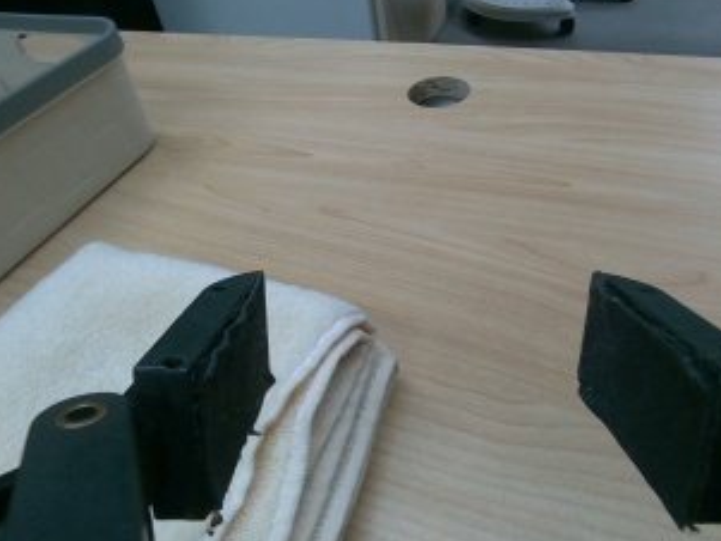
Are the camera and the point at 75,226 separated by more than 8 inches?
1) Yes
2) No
1
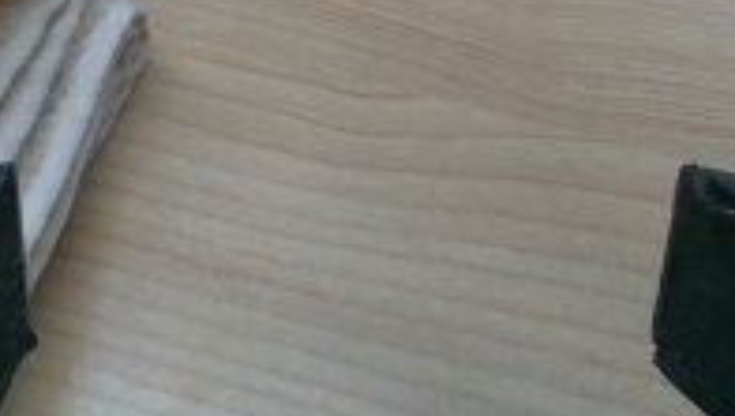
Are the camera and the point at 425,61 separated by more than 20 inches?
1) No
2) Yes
1
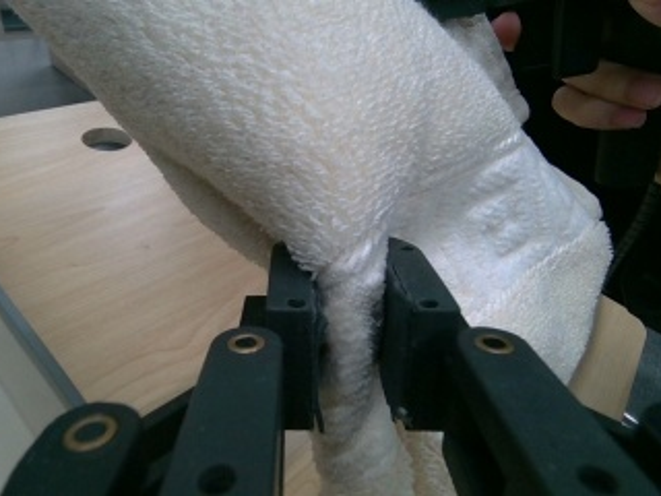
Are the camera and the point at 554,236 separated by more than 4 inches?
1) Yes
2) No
1
